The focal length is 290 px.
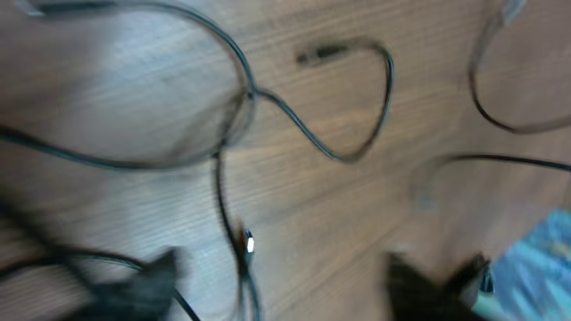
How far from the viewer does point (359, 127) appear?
0.965 ft

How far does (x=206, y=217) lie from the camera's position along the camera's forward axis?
233 millimetres

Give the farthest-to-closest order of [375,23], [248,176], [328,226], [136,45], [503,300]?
[503,300] → [328,226] → [375,23] → [248,176] → [136,45]

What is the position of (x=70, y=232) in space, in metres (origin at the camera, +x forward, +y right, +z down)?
(0.185, -0.139, 0.046)

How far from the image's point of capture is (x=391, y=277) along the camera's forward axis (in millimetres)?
82

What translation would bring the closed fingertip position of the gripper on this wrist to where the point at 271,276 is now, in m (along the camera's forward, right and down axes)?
(0.196, -0.014, 0.083)

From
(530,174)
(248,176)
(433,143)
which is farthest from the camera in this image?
(530,174)

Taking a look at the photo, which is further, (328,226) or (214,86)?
(328,226)

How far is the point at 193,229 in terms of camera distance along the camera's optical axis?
23.0 cm

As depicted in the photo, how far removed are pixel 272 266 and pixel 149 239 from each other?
0.405ft

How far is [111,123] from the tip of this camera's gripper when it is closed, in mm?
149

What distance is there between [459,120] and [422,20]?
0.16 m

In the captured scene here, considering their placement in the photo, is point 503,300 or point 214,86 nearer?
point 214,86

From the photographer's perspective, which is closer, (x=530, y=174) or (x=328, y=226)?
(x=328, y=226)

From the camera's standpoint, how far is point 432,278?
49.5 centimetres

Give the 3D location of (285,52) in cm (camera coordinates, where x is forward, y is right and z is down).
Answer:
(22.7, -0.1, -8.6)

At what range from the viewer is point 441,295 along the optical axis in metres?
0.06

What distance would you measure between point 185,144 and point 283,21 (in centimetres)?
11.8

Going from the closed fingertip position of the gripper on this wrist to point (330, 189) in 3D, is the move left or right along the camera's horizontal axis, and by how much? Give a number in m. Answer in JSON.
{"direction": "right", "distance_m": 0.046}

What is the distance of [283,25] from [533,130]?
0.56 meters

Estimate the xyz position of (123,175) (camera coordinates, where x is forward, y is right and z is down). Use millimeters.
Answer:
(192, -109, 9)

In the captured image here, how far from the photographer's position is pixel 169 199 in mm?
214

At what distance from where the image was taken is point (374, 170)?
12.83 inches

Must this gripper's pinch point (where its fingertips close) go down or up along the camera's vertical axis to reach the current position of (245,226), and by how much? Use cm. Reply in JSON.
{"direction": "down", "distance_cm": 2.4}

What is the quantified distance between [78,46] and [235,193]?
5.61 inches

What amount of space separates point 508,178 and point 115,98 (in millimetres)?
636

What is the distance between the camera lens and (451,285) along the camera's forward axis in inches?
20.98
